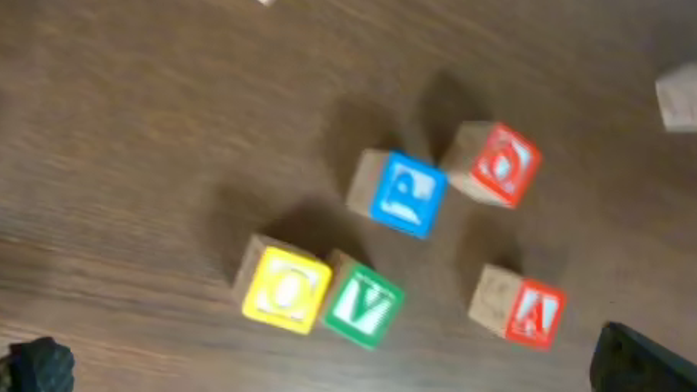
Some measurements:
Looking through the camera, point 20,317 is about 20 centimeters away.
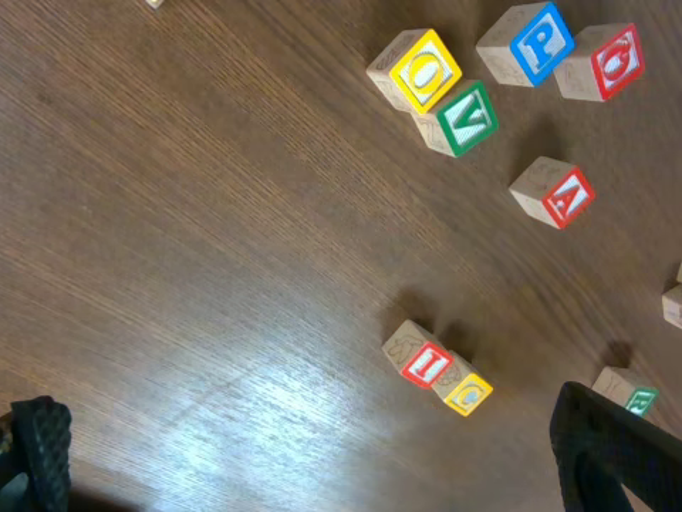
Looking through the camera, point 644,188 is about 36 centimeters away.
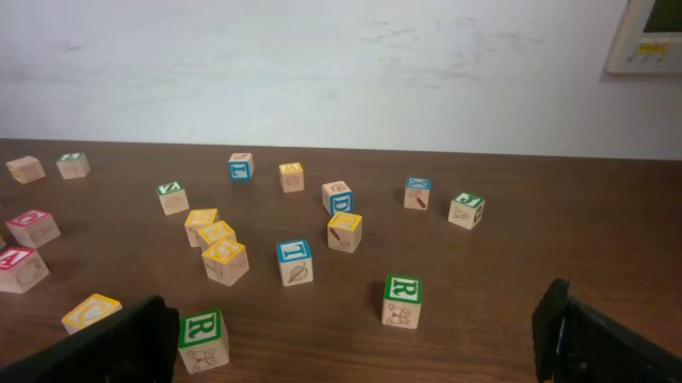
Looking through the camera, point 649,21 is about 48 centimeters away.
